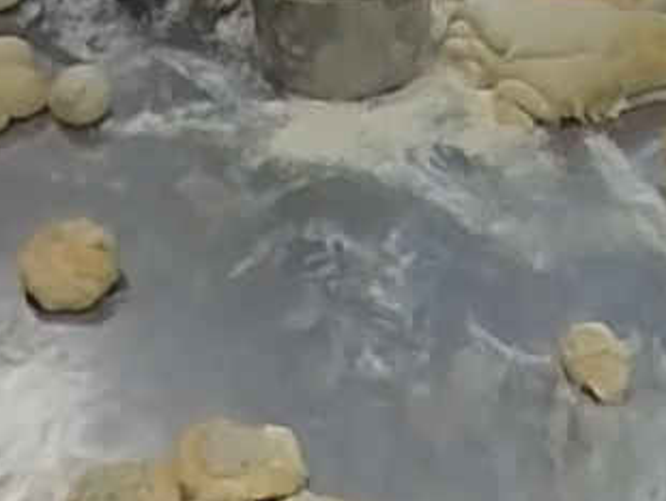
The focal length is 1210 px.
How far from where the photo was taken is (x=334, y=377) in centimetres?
67.5

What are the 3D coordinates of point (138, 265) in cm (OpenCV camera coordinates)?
(-12.2, 0.9, 76.9)

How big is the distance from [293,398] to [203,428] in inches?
2.71

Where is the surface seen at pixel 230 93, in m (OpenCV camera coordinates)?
(-0.076, -0.117, 0.901)

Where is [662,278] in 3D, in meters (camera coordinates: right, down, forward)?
(0.196, 0.017, 0.715)

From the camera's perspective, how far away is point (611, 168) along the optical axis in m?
0.823

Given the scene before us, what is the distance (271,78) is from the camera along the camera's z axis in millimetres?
897

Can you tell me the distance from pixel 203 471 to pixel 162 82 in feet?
1.354

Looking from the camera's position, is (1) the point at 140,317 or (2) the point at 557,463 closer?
(2) the point at 557,463

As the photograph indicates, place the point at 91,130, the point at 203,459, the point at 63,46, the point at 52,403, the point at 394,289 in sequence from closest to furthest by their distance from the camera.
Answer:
the point at 203,459 → the point at 52,403 → the point at 394,289 → the point at 91,130 → the point at 63,46

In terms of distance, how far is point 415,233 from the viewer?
0.759 metres

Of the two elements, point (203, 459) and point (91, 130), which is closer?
point (203, 459)

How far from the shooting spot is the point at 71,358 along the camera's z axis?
27.22 inches

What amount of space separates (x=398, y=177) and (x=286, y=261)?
10.9 cm

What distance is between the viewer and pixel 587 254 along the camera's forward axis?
2.435 ft

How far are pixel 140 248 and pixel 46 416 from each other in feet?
0.518

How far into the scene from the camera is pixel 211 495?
22.50 inches

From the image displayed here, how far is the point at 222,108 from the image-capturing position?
888mm

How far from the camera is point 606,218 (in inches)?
30.39

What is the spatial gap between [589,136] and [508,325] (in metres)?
0.207

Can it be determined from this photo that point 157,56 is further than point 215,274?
Yes

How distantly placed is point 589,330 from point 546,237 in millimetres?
112

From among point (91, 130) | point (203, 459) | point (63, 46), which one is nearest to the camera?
point (203, 459)
